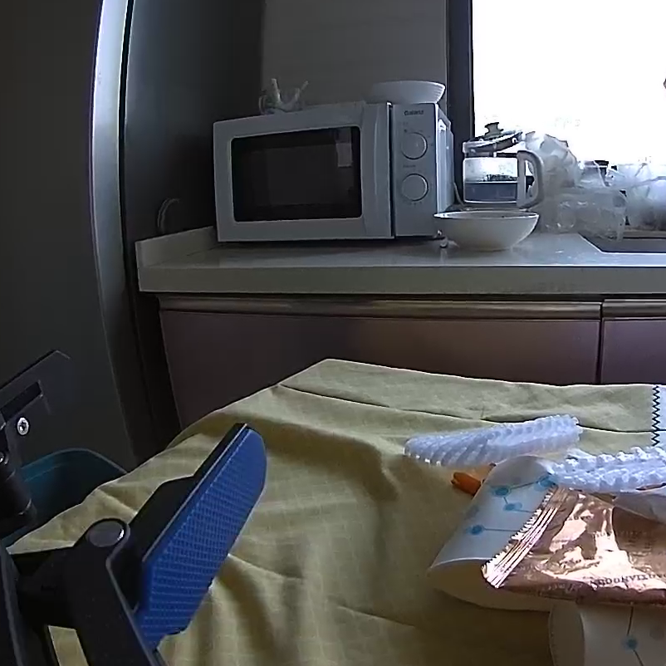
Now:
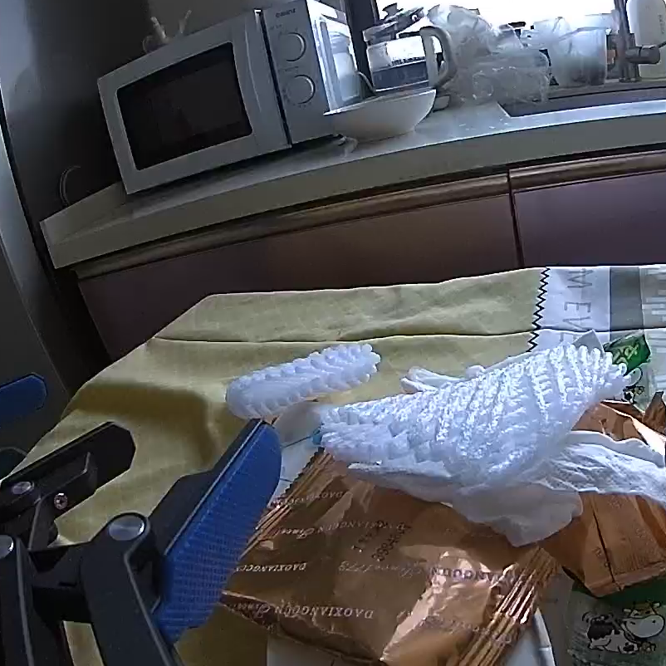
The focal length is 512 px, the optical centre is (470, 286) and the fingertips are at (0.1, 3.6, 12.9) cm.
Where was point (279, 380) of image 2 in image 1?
[481, 441]
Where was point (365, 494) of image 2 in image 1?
[610, 515]
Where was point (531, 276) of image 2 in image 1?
[645, 391]
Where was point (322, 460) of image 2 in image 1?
[562, 494]
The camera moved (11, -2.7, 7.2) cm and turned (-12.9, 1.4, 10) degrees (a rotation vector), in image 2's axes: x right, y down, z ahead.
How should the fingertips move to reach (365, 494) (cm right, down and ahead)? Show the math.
In image 1: (610, 515)
Lens distortion: too large to triangulate
Depth by eye ~ 16.3 cm
Right of the camera ~ -3.6 cm
Down from the camera ~ 7.1 cm
Offset = (right, down, depth) - fingertips = (-3.6, 7.1, 16.3) - (0.1, 3.6, 12.9) = (-3.7, 3.5, 3.4) cm
Would closing now pinch that exact spot? no
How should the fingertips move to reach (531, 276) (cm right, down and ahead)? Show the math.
In image 1: (645, 391)
Lens distortion: too large to triangulate
Depth by eye ~ 38.9 cm
Right of the camera = (x - centre x) * depth / focal length = (531 - 470) * 38.9 / 512 = 4.6 cm
Down from the camera = (y - centre y) * depth / focal length = (276 - 286) * 38.9 / 512 = -0.8 cm
Offset = (right, down, depth) - fingertips = (4.6, -0.8, 38.9) - (0.1, 3.6, 12.9) = (4.5, -4.4, 26.0) cm
Would closing now pinch that exact spot? no
